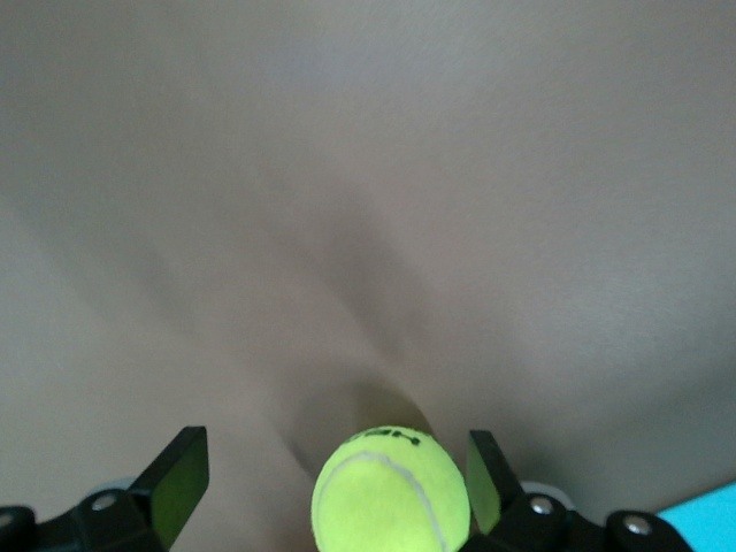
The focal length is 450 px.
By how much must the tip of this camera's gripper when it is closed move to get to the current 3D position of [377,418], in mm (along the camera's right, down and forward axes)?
(14, 8, 50)

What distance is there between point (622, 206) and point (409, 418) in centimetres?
13.2

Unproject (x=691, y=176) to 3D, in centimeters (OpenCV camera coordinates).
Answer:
(12.8, -4.1, 17.6)

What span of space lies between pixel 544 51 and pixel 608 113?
3.5cm

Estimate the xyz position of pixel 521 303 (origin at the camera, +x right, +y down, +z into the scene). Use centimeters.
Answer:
(6.6, 1.1, 19.5)

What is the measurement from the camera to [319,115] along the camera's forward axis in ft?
0.617

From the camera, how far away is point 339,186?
0.193m

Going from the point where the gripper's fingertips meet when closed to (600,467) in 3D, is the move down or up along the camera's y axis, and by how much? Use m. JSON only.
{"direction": "down", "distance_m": 0.029}

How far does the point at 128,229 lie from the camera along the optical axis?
20.9 cm

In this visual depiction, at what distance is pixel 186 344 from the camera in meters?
0.218

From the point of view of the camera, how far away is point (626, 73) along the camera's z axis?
17.1 cm

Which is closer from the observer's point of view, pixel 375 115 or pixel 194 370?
pixel 375 115

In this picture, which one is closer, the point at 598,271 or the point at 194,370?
the point at 598,271

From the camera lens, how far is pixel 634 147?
177 mm

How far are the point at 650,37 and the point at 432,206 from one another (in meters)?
0.103

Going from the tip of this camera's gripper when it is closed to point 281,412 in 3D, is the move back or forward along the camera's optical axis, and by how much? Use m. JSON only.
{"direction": "forward", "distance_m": 0.055}

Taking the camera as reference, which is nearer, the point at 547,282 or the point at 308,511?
the point at 547,282

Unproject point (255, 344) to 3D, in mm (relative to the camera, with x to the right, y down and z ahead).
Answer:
(-55, 32, 213)

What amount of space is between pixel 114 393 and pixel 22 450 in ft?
0.229

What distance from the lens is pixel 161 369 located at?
0.729 feet

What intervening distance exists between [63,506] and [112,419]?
67mm

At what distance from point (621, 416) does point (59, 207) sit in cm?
28.0

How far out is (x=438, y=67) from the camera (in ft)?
0.587

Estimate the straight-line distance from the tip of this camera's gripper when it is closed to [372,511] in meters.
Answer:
0.029

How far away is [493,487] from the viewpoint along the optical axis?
115 mm
